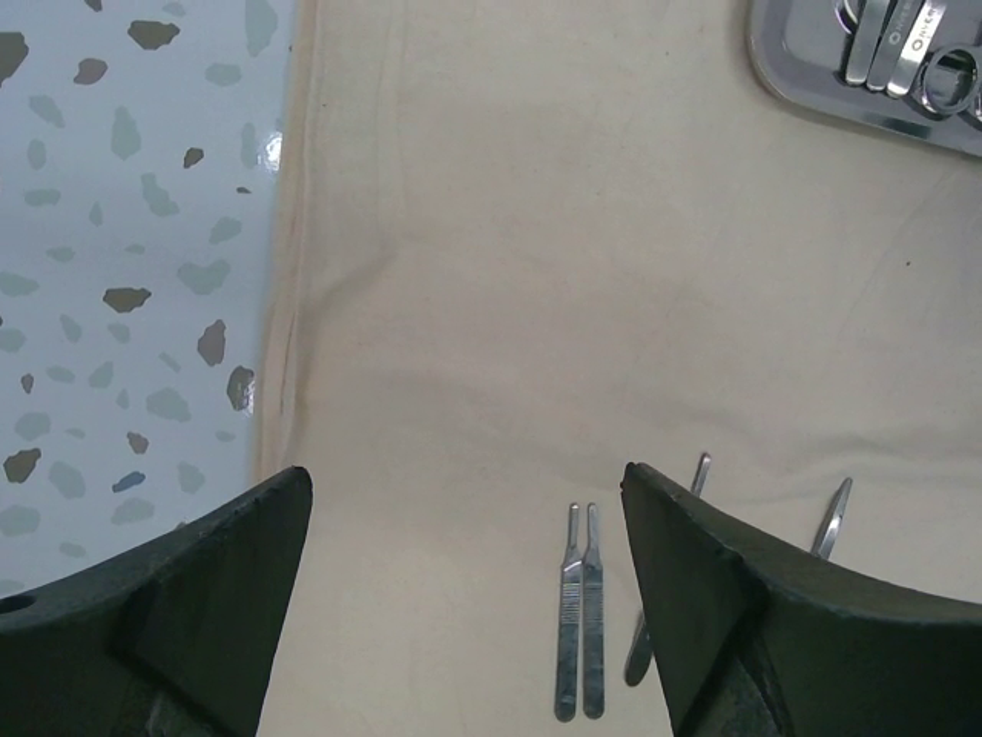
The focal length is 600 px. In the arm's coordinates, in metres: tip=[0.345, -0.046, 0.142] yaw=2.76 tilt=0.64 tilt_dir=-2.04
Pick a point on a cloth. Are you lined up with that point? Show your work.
Cloth: at (588, 260)
Going straight down, the gripper lands at: (461, 369)
Gap right in the image ~ 0.057 m
Gap up in the image ~ 0.050 m
Image right, in the arm's axes = (cos(yaw), sin(yaw)) = (cos(2.76), sin(2.76)) = (-0.928, 0.372)
Image up, in the arm's axes = (-sin(yaw), cos(yaw)) = (-0.372, -0.928)
Move = gap right * image right + gap up * image up = 0.057 * (-0.928, 0.372) + 0.050 * (-0.372, -0.928) = (-0.071, -0.025) m
Goal = tip + move = (0.345, -0.046) + (-0.071, -0.025) = (0.274, -0.071) m
Length of the move = sqrt((-0.071)**2 + (-0.025)**2) = 0.075 m
Lined up (within 0.02 m)? 0.075 >= 0.02, so no
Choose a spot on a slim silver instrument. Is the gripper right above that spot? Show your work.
Slim silver instrument: at (563, 707)
Going straight down, the gripper lands at: (461, 369)
Gap right in the image ~ 0.054 m
Gap up in the image ~ -0.185 m
Image right, in the arm's axes = (cos(yaw), sin(yaw)) = (cos(2.76), sin(2.76)) = (-0.928, 0.372)
Image up, in the arm's axes = (-sin(yaw), cos(yaw)) = (-0.372, -0.928)
Move = gap right * image right + gap up * image up = 0.054 * (-0.928, 0.372) + (-0.185) * (-0.372, -0.928) = (0.019, 0.192) m
Goal = tip + move = (0.345, -0.046) + (0.019, 0.192) = (0.364, 0.146) m
Length of the move = sqrt(0.019**2 + 0.192**2) = 0.193 m
Lined up (within 0.02 m)? 0.193 >= 0.02, so no
